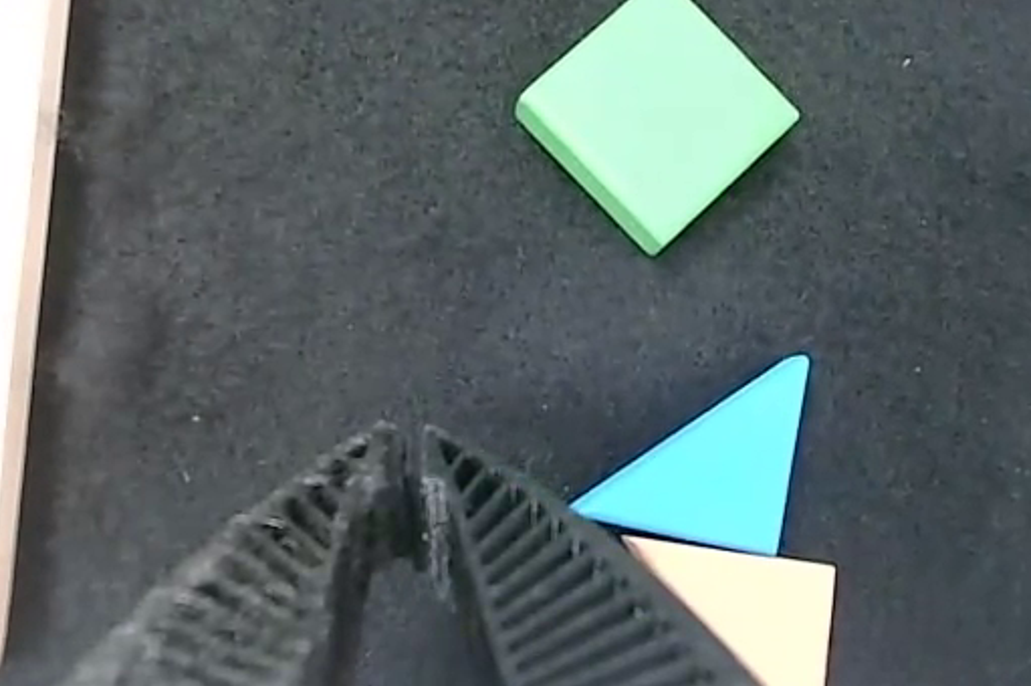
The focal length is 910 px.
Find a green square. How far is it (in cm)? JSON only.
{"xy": [656, 113], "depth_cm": 15.8}
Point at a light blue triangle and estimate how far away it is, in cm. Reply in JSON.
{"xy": [709, 487], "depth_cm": 15.1}
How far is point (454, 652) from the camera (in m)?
0.149
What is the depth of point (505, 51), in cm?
16.6
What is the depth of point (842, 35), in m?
0.175
